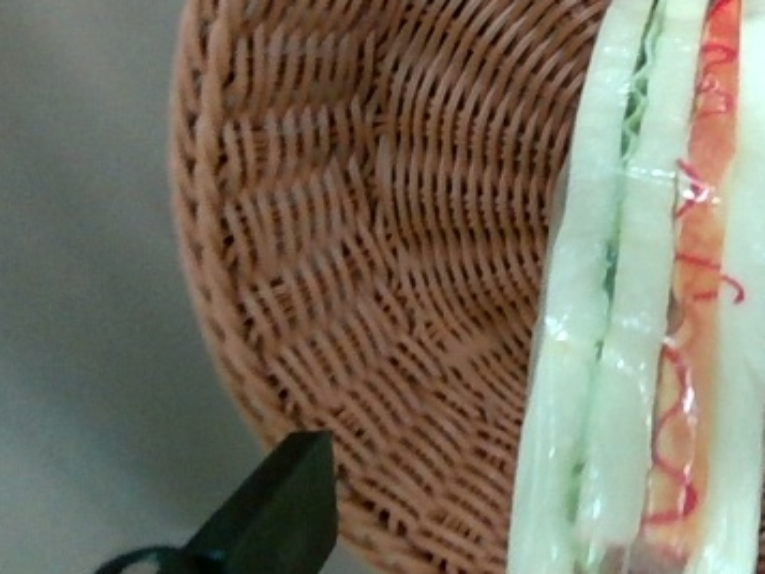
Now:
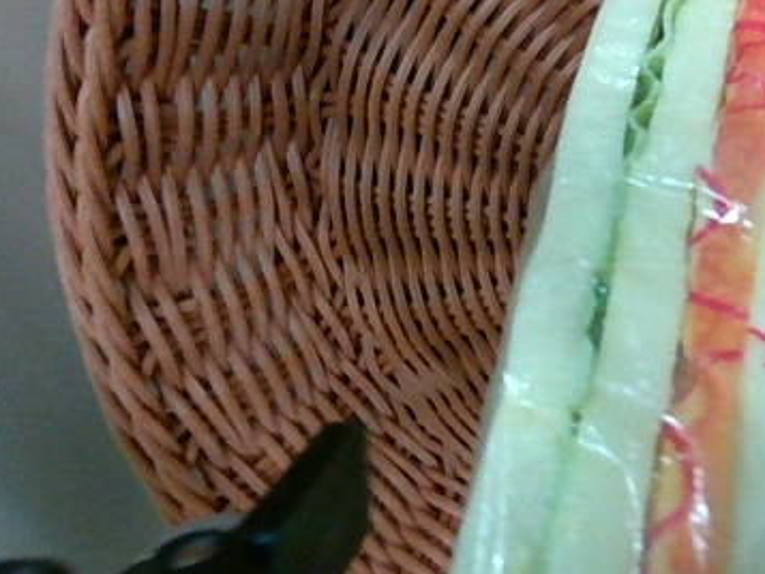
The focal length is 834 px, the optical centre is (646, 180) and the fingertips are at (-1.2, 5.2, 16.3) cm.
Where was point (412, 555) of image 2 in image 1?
[465, 487]
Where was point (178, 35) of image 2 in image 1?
[267, 76]
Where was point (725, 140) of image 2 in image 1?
[696, 139]
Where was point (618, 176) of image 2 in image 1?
[618, 171]
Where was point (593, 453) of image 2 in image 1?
[613, 367]
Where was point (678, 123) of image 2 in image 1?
[660, 128]
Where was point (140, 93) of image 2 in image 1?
[239, 123]
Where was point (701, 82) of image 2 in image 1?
[677, 95]
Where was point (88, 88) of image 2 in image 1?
[203, 122]
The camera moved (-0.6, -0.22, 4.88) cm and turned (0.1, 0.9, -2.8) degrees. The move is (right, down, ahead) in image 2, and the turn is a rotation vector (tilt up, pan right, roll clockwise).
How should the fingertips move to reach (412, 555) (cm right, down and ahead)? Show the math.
Match in image 1: (465, 487)
Lens distortion: small
Without the rotation = (465, 487) rotated by (-0.1, -0.9, 2.8) degrees = (436, 480)
Parallax in y = 480 - 555 = -75 px
Pixels from centre = 480 - 180 = 300 px
Depth = (focal length * move down - pixels from centre * move ahead) / parallax = (834 * (-0.22) - 300 * 4.88) / (-75) = (-183.48 - 1464) / (-75) = -1647.48 / (-75) = 22.0 cm
Right of the camera = (x - centre x) * depth / focal length = (412 - 646) * 22.0 / 834 = -6.2 cm
Down from the camera = (y - centre y) * depth / focal length = (555 - 180) * 22.0 / 834 = 9.9 cm
Offset = (right, down, depth) - fingertips = (-6.2, 9.9, 22.0) - (-1.2, 5.2, 16.3) = (-5.0, 4.7, 5.7) cm
Would closing now pinch that exact spot? no
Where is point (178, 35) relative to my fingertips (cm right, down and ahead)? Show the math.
Match in image 1: (267, 76)
Lens distortion: small
Without the rotation = (267, 76) rotated by (-0.1, -0.9, 2.8) degrees = (257, 58)
Parallax in x = 257 - 178 = 79 px
Pixels from centre = 257 - 646 = -389 px
Depth = (focal length * move right - pixels from centre * move ahead) / parallax = (834 * (-0.6) - (-389) * 4.88) / 79 = (-500.4 - (-1898.32)) / 79 = 1397.92 / 79 = 17.7 cm
Right of the camera = (x - centre x) * depth / focal length = (178 - 646) * 17.7 / 834 = -9.9 cm
Down from the camera = (y - centre y) * depth / focal length = (35 - 180) * 17.7 / 834 = -3.1 cm
Offset = (right, down, depth) - fingertips = (-9.9, -3.1, 17.7) - (-1.2, 5.2, 16.3) = (-8.7, -8.3, 1.4) cm
Would closing now pinch that exact spot? no
